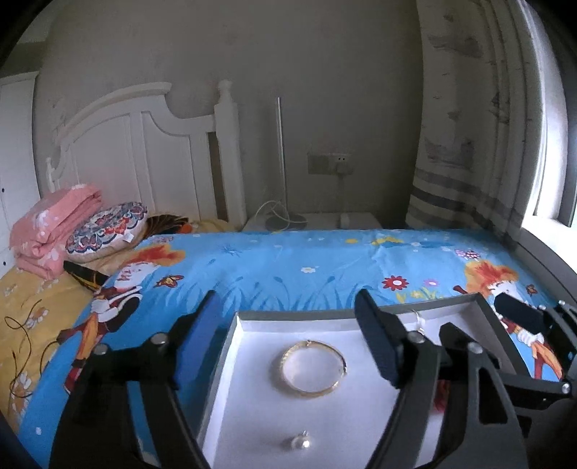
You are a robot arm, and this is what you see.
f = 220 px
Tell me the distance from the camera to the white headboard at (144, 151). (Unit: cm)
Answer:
80.0
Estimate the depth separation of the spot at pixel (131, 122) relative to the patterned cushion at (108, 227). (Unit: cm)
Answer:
17.8
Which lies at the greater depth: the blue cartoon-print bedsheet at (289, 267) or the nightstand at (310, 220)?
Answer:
nightstand
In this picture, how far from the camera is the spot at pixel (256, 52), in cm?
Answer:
64.2
